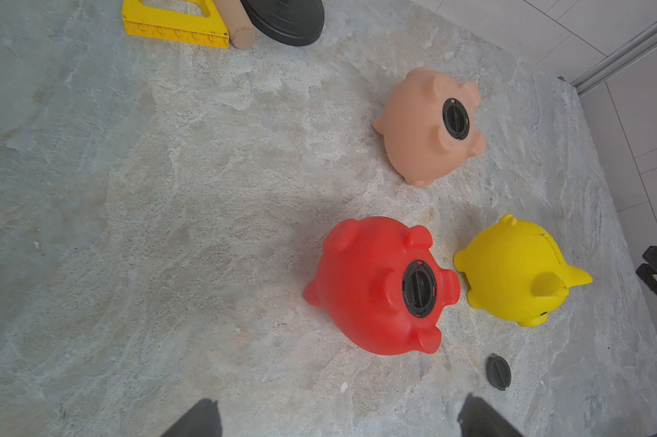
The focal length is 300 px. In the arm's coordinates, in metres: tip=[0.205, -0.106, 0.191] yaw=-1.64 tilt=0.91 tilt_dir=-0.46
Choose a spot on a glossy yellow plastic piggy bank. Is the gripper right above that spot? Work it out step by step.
Glossy yellow plastic piggy bank: at (517, 271)
Where the gripper would land: (247, 375)
Error right in the image ≈ 0.277 m
Error up in the image ≈ 0.096 m
Image right, in the arm's axes = (cos(yaw), sin(yaw)) = (cos(-1.64), sin(-1.64)) = (-0.069, -0.998)
Image up, in the arm's axes = (-sin(yaw), cos(yaw)) = (0.998, -0.069)
Move = error right × image right + error up × image up = 0.277 × (-0.069, -0.998) + 0.096 × (0.998, -0.069) = (0.077, -0.283) m
Target = tip + move = (0.205, -0.106) + (0.077, -0.283) = (0.282, -0.389) m
Length of the move = √(0.077² + (-0.283)²) = 0.293 m
Lined up (within 0.02 m)? 0.293 ≥ 0.02, so no
